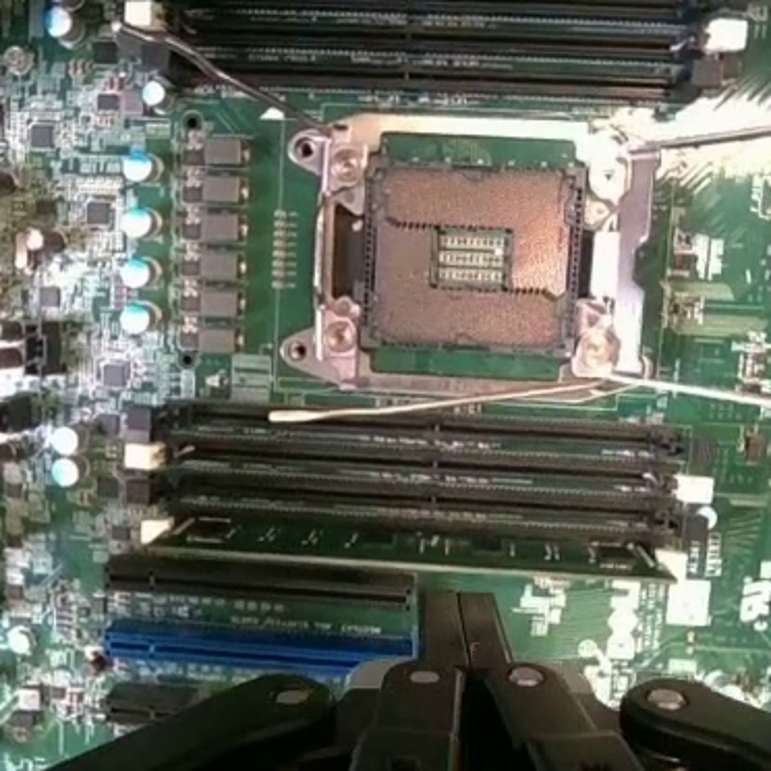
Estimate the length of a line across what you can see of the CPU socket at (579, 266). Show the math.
Actual size ≈ 6.9 cm
Edge pixels: (576, 378), (583, 121)
Apparent size = √((583 - 576)² + (378 - 121)²) = 257 px
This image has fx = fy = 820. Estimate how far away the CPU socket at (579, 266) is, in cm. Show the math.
Distance = focal length × actual size / apparent size = 820 × 6.9 / 257 = 22.0 cm
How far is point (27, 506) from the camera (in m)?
0.243
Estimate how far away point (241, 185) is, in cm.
22.4
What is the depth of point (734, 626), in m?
0.234
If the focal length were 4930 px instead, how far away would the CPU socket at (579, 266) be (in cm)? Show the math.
Distance = focal length × actual size / apparent size = 4930 × 6.9 / 257 = 132.4 cm
